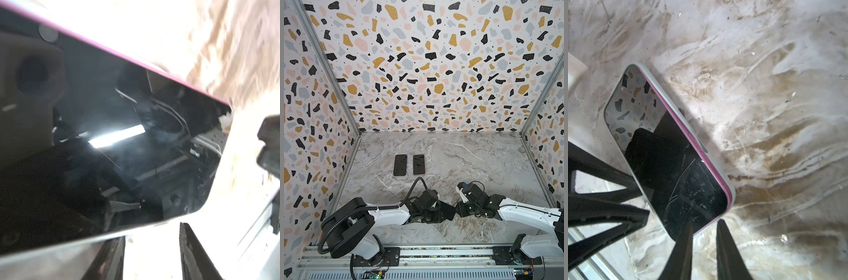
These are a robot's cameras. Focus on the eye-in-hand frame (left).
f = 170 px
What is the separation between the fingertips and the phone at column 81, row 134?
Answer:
64mm
